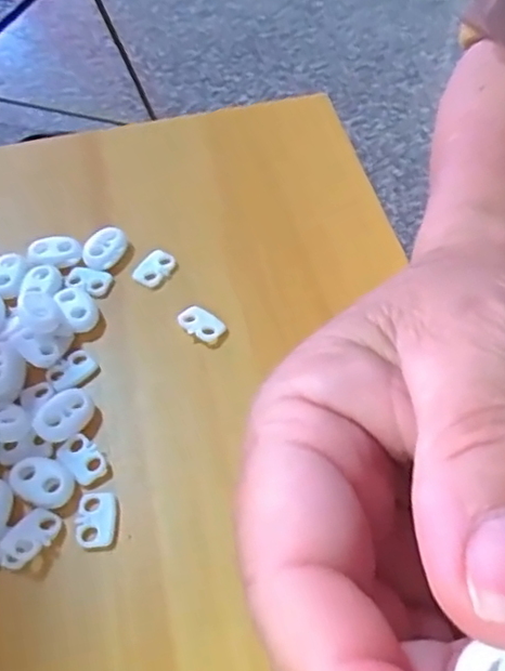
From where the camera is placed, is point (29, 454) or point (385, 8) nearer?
point (29, 454)

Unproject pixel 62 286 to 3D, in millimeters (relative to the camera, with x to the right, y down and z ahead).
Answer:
(-77, -20, 274)

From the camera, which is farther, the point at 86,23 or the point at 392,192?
the point at 86,23

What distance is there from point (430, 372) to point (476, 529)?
34mm

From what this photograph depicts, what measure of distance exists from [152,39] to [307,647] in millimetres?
1545

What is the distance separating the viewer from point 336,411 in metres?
0.117

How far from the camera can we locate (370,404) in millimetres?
117

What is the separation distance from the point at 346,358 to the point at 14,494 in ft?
0.475

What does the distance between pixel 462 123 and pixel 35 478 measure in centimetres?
20.2

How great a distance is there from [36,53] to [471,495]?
5.301 ft

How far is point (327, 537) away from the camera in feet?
0.318

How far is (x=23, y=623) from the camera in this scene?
0.654ft

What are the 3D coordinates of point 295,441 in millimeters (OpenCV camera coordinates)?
(7, 18, 111)

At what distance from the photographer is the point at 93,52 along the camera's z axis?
1.495m

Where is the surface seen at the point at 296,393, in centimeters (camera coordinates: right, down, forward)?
(0.8, 1.1, 12.0)

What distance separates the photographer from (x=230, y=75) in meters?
1.358

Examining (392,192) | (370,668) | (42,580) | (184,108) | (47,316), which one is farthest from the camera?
(184,108)

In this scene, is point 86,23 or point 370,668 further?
point 86,23

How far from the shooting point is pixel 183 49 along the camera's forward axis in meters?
1.433

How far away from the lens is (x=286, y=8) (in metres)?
1.504

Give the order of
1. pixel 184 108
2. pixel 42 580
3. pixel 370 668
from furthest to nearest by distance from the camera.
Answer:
pixel 184 108 > pixel 42 580 > pixel 370 668

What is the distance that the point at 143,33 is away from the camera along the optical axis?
147.9 centimetres

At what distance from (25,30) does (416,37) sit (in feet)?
2.786
